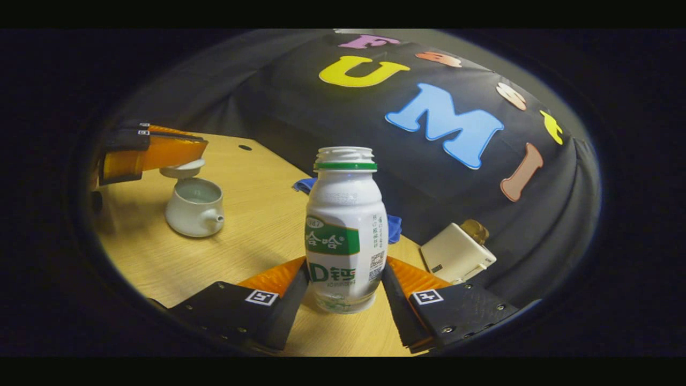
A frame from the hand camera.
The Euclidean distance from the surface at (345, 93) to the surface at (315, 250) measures 0.69 metres.
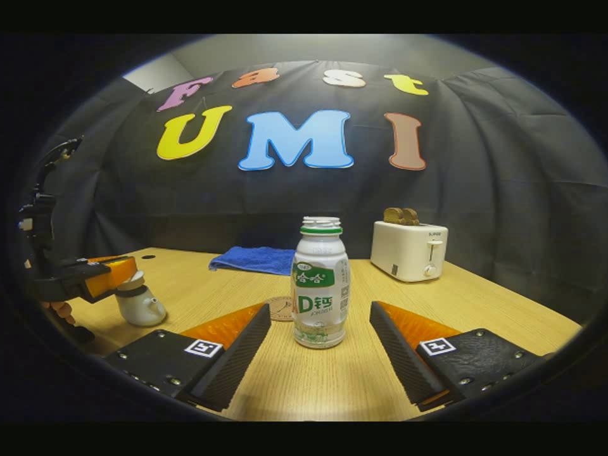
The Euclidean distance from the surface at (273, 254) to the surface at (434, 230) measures 0.44 metres.
